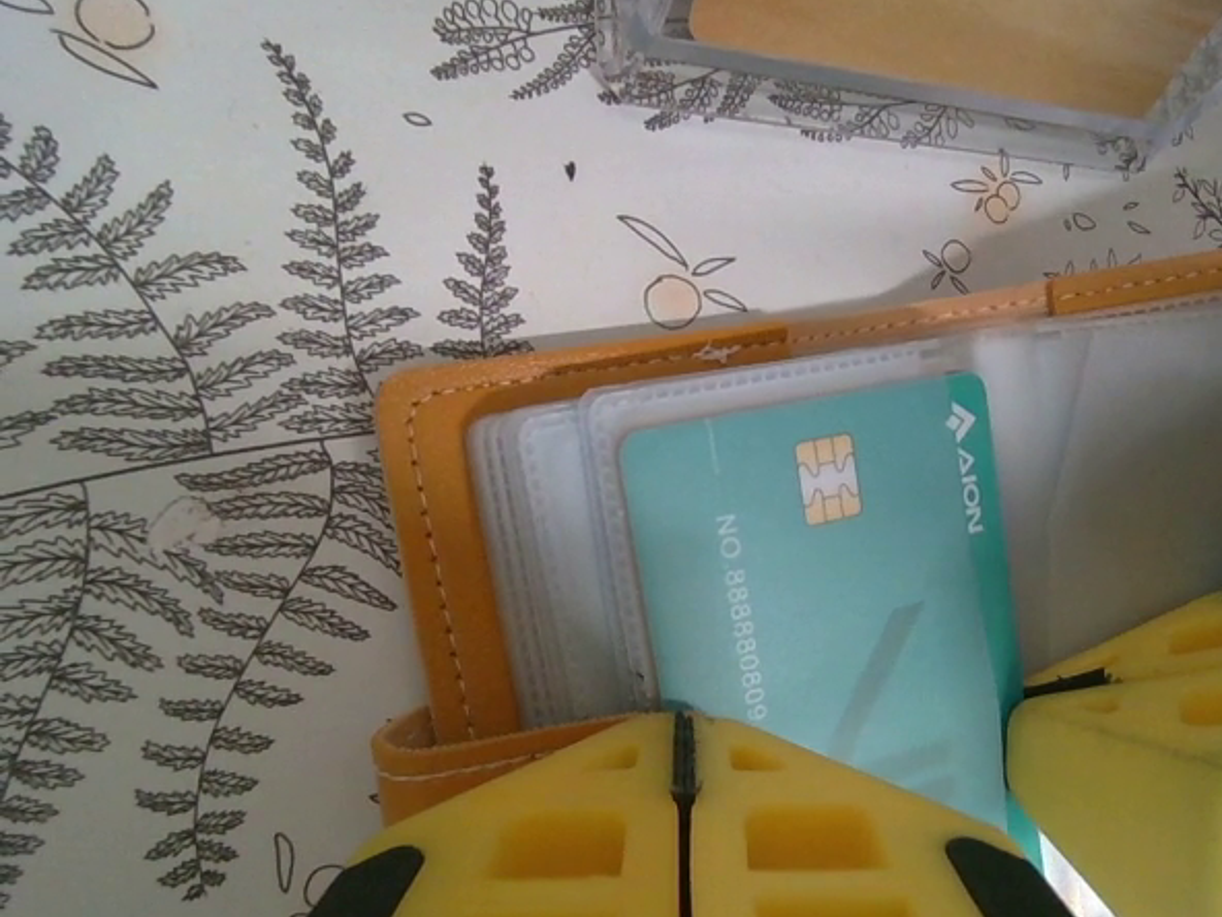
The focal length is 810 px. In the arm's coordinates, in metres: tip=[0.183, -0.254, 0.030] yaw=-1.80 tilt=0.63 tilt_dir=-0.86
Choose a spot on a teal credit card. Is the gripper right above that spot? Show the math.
Teal credit card: at (826, 587)
Going straight down, the gripper lands at: (628, 719)
Gap right in the image ≈ 0.021 m
Gap up in the image ≈ 0.018 m
Image right, in the arm's axes = (cos(yaw), sin(yaw)) = (cos(-1.80), sin(-1.80)) = (-0.227, -0.974)
Image up, in the arm's axes = (-sin(yaw), cos(yaw)) = (0.974, -0.227)
Move = gap right · image right + gap up · image up = 0.021 · (-0.227, -0.974) + 0.018 · (0.974, -0.227) = (0.013, -0.025) m
New position = tip + move = (0.183, -0.254) + (0.013, -0.025) = (0.196, -0.279) m
Length of the move = √(0.013² + (-0.025)²) = 0.028 m
Lined up (within 0.02 m)? 0.028 ≥ 0.02, so no
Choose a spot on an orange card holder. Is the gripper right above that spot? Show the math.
Orange card holder: at (444, 566)
Going straight down, the gripper lands at: (628, 719)
Gap right in the image ≈ -0.026 m
Gap up in the image ≈ 0.023 m
Image right, in the arm's axes = (cos(yaw), sin(yaw)) = (cos(-1.80), sin(-1.80)) = (-0.227, -0.974)
Image up, in the arm's axes = (-sin(yaw), cos(yaw)) = (0.974, -0.227)
Move = gap right · image right + gap up · image up = -0.026 · (-0.227, -0.974) + 0.023 · (0.974, -0.227) = (0.028, 0.020) m
New position = tip + move = (0.183, -0.254) + (0.028, 0.020) = (0.211, -0.234) m
Length of the move = √(0.028² + 0.020²) = 0.034 m
Lined up (within 0.02 m)? 0.034 ≥ 0.02, so no
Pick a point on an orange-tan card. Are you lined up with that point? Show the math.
Orange-tan card: at (950, 19)
Going straight down, the gripper lands at: (628, 719)
Gap right in the image ≈ 0.041 m
Gap up in the image ≈ 0.097 m
Image right, in the arm's axes = (cos(yaw), sin(yaw)) = (cos(-1.80), sin(-1.80)) = (-0.227, -0.974)
Image up, in the arm's axes = (-sin(yaw), cos(yaw)) = (0.974, -0.227)
Move = gap right · image right + gap up · image up = 0.041 · (-0.227, -0.974) + 0.097 · (0.974, -0.227) = (0.085, -0.062) m
New position = tip + move = (0.183, -0.254) + (0.085, -0.062) = (0.268, -0.316) m
Length of the move = √(0.085² + (-0.062)²) = 0.105 m
Lined up (within 0.02 m)? 0.105 ≥ 0.02, so no
